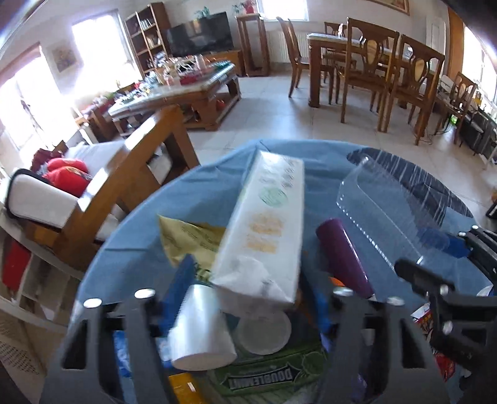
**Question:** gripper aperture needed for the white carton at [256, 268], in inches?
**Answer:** Roughly 1.6 inches.

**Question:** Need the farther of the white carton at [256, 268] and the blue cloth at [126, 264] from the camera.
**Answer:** My answer is the blue cloth.

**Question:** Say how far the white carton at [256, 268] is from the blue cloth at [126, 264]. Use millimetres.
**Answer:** They're about 148 millimetres apart.

